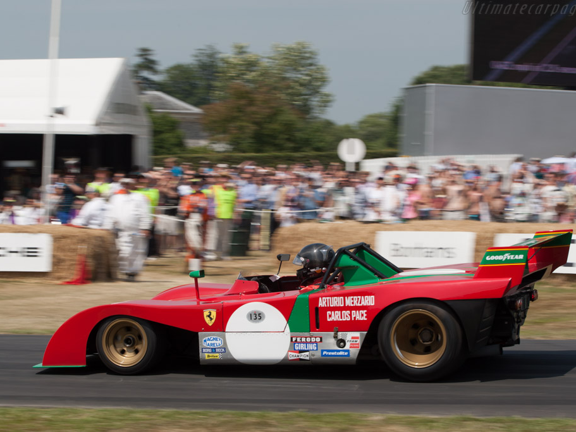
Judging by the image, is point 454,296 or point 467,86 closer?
point 454,296

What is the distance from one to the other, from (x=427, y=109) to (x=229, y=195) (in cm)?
853

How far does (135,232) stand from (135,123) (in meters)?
5.95

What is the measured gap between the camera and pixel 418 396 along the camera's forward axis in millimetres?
5245

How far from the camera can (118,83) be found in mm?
16492

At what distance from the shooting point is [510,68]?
19.9m

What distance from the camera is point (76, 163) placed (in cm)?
1662

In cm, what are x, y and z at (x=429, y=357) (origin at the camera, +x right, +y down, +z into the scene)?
(110, 110, 558)

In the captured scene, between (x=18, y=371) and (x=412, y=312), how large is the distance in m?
3.59

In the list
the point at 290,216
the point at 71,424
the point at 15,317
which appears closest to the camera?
the point at 71,424

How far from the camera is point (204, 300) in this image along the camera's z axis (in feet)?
20.6

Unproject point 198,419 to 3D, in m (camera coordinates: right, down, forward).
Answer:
(-0.60, 1.36, 4.82)

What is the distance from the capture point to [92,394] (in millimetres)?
5658

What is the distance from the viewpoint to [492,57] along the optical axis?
19.7 m

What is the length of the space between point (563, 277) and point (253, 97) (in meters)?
32.2

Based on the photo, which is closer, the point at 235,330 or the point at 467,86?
the point at 235,330

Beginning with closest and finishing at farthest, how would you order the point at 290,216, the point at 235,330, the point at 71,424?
the point at 71,424 → the point at 235,330 → the point at 290,216

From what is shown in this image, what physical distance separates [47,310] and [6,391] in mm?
4357

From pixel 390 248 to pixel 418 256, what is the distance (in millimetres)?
489

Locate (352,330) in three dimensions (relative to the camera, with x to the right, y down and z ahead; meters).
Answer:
(0.51, 0.91, 5.71)

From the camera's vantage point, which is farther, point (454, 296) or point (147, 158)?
point (147, 158)

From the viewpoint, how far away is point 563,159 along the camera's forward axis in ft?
51.0

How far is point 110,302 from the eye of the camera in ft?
34.0
